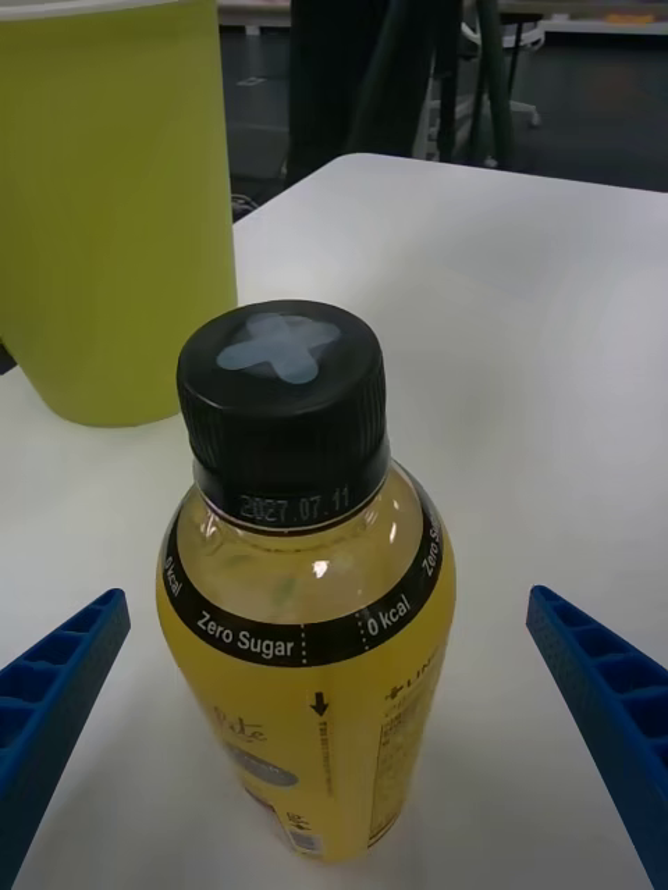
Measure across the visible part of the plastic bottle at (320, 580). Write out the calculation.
Real span ≈ 5.7 cm
Endpoints: (158, 565), (455, 594)
Span in the image = √((455 − 158)² + (594 − 565)²) = 298 px
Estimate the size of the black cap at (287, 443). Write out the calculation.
Real span ≈ 3.5 cm
Endpoints: (272, 302), (296, 528)
Span in the image = √((296 − 272)² + (528 − 302)²) = 227 px
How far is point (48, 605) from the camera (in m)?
0.28
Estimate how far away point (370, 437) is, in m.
0.08
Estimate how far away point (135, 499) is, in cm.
33.0
